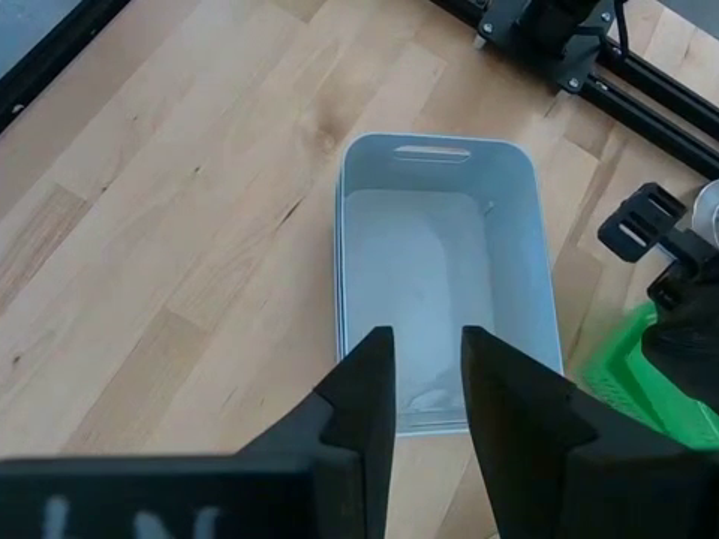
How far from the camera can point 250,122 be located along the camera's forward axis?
0.45m

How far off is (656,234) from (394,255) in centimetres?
20.3

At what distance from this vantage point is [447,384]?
1.311ft

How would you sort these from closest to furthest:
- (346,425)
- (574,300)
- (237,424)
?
(346,425)
(237,424)
(574,300)

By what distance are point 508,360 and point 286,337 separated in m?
0.34

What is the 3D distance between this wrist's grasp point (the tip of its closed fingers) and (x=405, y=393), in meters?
0.30

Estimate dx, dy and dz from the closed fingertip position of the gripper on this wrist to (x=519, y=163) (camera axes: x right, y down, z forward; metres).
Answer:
(0.101, -0.097, 0.240)

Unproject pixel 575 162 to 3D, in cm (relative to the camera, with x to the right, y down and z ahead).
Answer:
(22.9, -11.4, 49.3)

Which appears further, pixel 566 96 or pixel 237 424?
pixel 566 96

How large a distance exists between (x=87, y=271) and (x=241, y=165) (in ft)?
0.50

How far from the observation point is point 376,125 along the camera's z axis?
466mm

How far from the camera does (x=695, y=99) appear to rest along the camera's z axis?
20.53 inches

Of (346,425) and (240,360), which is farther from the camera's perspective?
(240,360)

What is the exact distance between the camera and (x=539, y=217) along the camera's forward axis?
33.0 cm

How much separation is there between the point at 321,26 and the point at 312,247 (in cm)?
23.2

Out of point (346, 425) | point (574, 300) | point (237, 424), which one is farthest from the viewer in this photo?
point (574, 300)

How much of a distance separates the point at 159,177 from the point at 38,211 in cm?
9.6

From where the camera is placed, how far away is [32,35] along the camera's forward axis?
1.414ft

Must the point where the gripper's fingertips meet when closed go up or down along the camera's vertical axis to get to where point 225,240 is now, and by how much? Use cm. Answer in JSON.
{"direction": "up", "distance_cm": 4.3}

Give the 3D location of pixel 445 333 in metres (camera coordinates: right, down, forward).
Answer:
(0.075, 0.055, 0.410)

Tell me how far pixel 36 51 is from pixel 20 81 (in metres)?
0.03

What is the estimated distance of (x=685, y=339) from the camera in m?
0.26

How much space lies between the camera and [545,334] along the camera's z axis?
1.050ft

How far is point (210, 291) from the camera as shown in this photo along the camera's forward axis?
0.41m

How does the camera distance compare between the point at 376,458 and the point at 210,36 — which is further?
the point at 210,36

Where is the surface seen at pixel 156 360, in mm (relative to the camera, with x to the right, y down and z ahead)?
(-158, 71, 386)

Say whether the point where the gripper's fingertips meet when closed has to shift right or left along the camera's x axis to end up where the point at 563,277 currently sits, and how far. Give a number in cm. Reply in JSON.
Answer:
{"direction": "right", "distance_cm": 18.3}
